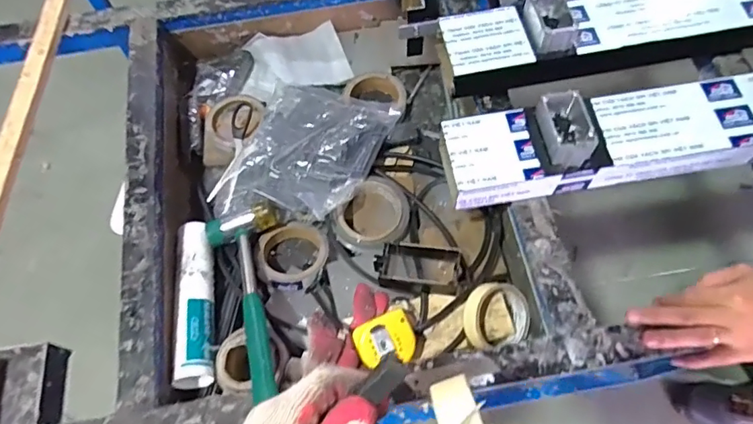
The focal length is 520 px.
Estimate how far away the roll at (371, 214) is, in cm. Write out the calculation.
Endpoints: (331, 215), (410, 215)
Actual span ≈ 11.1 cm
Span in pixels = 410 − 331 = 79 px
Depth = focal length × actual span / span in pixels = 520 × 11.1 / 79 = 73.1 cm
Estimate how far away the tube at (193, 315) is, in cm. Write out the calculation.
Endpoints: (193, 221), (193, 389)
Actual span ≈ 21.6 cm
Span in pixels = 389 − 221 = 168 px
Depth = focal length × actual span / span in pixels = 520 × 21.6 / 168 = 66.9 cm
